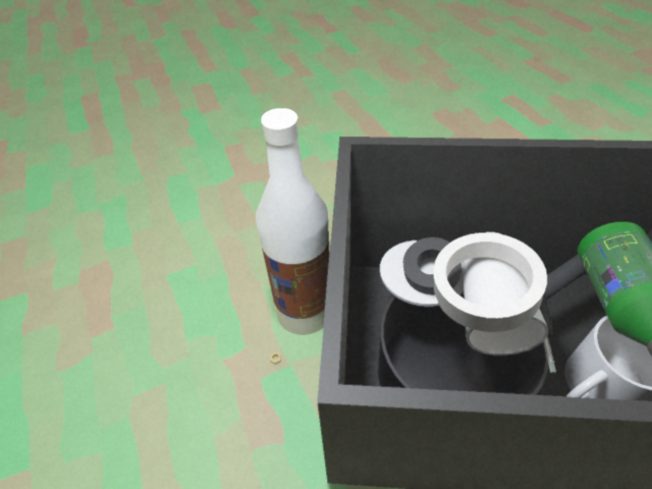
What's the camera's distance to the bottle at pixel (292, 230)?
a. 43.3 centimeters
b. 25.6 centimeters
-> a.
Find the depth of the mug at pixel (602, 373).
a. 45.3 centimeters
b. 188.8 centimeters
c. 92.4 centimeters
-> a.
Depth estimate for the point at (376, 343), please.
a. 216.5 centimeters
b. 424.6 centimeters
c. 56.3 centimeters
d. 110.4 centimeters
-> c.
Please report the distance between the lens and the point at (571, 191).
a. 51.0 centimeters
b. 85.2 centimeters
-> a.
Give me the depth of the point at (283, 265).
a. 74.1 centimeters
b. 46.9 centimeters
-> b.
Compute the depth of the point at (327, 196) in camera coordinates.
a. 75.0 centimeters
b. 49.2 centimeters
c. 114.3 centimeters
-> a.
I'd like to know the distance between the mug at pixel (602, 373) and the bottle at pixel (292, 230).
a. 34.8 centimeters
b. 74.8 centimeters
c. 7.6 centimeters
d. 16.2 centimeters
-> a.
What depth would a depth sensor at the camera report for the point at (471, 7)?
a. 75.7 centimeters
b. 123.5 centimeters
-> b.
